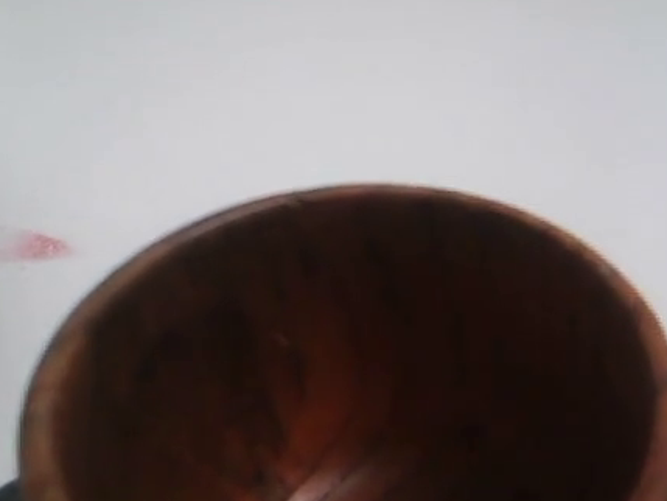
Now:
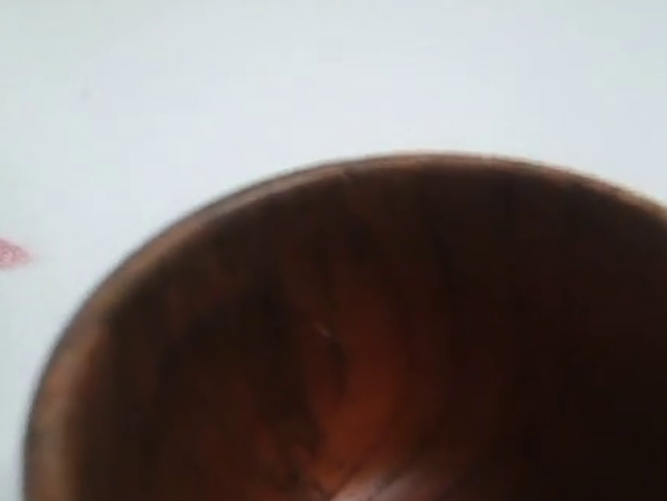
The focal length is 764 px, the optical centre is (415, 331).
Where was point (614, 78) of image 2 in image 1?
[586, 90]
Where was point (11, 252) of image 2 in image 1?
[52, 246]
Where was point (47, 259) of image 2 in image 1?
[85, 251]
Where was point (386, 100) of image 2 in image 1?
[381, 112]
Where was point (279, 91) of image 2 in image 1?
[284, 105]
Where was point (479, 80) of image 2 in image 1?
[465, 93]
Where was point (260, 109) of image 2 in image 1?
[268, 121]
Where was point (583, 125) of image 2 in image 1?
[559, 131]
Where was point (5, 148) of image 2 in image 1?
[39, 157]
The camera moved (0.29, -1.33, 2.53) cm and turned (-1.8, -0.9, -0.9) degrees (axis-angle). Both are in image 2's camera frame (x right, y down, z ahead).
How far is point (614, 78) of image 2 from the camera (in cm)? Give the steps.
Same point in image 1: (586, 90)
Lens distortion: small
Without the rotation = (586, 90) rotated by (1.8, 0.9, 0.9) degrees = (605, 65)
Parallax in y = 65 - 78 = -13 px
Pixels from centre = 65 - 331 = -266 px
Depth = (focal length * move down - pixels from centre * move ahead) / parallax = (764 * (-1.33) - (-266) * 2.53) / (-13) = (-1016.12 - (-672.98)) / (-13) = -343.14 / (-13) = 26.4 cm
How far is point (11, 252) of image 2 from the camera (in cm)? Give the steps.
Same point in image 1: (52, 246)
Lens distortion: small
Without the rotation = (52, 246) rotated by (1.8, 0.9, 0.9) degrees = (67, 217)
Parallax in x = 67 - 11 = 56 px
Pixels from centre = 67 - 415 = -348 px
Depth = (focal length * move right - pixels from centre * move ahead) / parallax = (764 * 0.29 - (-348) * 2.53) / 56 = (221.56 - (-880.44)) / 56 = 1102 / 56 = 19.7 cm
